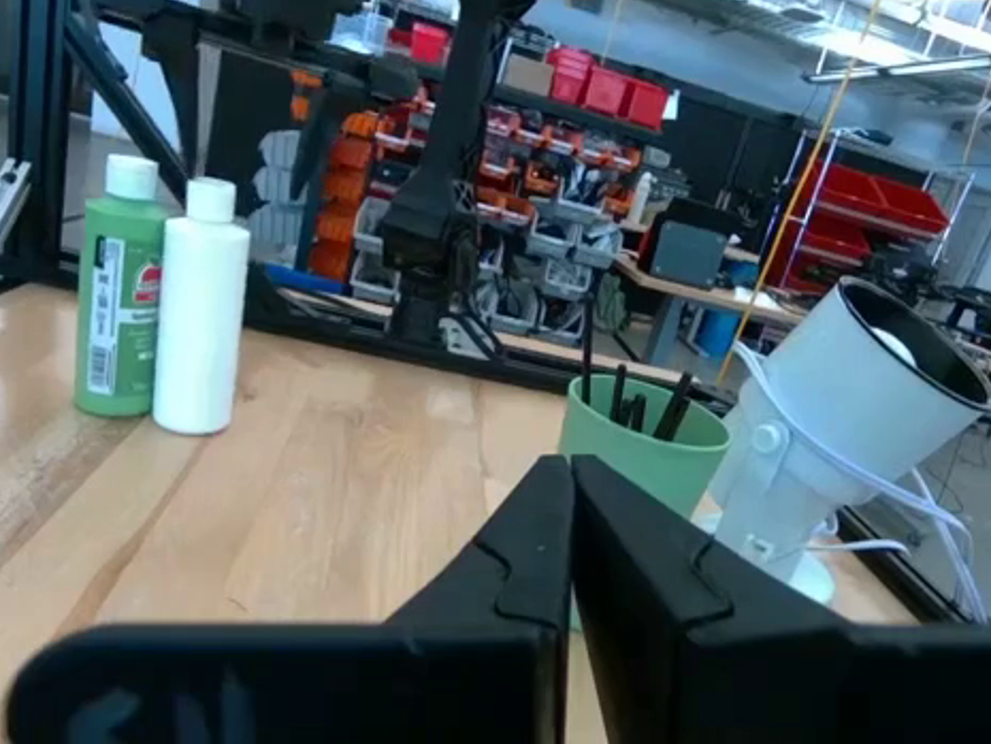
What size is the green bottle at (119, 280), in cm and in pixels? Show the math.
Actual span ~ 16.2 cm
Endpoints: (109, 415), (130, 156)
Apparent span = sqrt((130 - 109)**2 + (415 - 156)**2) = 260 px
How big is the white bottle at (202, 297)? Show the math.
Actual span ~ 16.3 cm
Endpoints: (191, 434), (212, 179)
Apparent span = sqrt((212 - 191)**2 + (434 - 179)**2) = 256 px
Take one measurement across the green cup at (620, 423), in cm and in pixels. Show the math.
Actual span ~ 7.8 cm
Endpoints: (568, 397), (714, 472)
Apparent span = sqrt((714 - 568)**2 + (472 - 397)**2) = 164 px
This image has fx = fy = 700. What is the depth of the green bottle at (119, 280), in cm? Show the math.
Distance from the camera = focal length * actual span / apparent span = 700 * 16.2 / 260 = 43.6 cm
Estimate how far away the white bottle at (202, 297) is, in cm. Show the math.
Distance from the camera = focal length * actual span / apparent span = 700 * 16.3 / 256 = 44.6 cm
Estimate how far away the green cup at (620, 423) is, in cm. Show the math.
Distance from the camera = focal length * actual span / apparent span = 700 * 7.8 / 164 = 33.3 cm
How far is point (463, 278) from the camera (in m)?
0.672
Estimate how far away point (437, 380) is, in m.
0.665
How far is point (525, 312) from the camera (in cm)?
232.2
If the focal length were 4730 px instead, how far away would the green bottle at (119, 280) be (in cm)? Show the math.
Distance from the camera = focal length * actual span / apparent span = 4730 * 16.2 / 260 = 294.7 cm
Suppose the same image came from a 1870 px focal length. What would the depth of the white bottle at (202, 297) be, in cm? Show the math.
Distance from the camera = focal length * actual span / apparent span = 1870 * 16.3 / 256 = 119.1 cm
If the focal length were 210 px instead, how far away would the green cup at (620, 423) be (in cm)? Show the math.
Distance from the camera = focal length * actual span / apparent span = 210 * 7.8 / 164 = 10.0 cm
